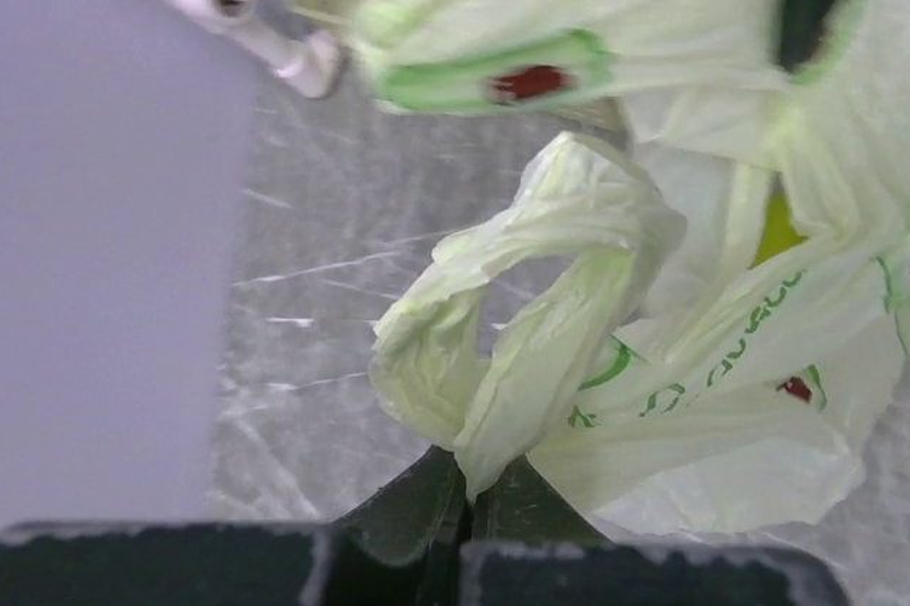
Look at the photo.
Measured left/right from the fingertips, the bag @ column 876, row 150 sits 136 millimetres right.
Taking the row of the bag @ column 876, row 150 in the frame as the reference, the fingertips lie below it.
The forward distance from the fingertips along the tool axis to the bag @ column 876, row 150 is 117 millimetres.
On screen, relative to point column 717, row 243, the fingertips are lower.
